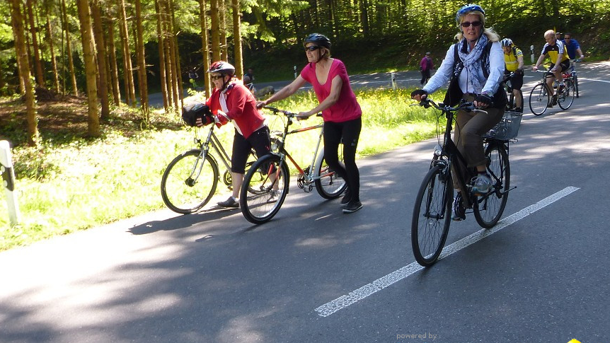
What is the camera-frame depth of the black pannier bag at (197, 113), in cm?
672.3
